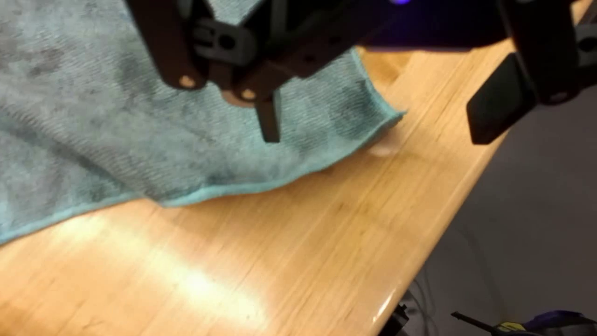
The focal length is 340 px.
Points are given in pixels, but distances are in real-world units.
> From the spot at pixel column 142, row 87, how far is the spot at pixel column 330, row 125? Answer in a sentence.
They're about 11.3 centimetres apart.
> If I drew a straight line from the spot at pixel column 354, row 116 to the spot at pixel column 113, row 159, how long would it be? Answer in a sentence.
I get 13.7 centimetres.
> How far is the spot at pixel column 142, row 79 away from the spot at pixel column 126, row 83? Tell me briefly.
Just about 0.9 centimetres.
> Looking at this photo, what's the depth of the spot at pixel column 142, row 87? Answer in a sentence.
It's 20.2 centimetres away.
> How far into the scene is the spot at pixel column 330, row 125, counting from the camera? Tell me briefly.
20.0 centimetres from the camera.
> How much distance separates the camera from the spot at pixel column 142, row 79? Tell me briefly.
Around 20.2 centimetres.
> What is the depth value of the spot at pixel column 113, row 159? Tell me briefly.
Looks like 18.7 centimetres.
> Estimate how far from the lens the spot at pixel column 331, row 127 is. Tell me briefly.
19.9 centimetres from the camera.
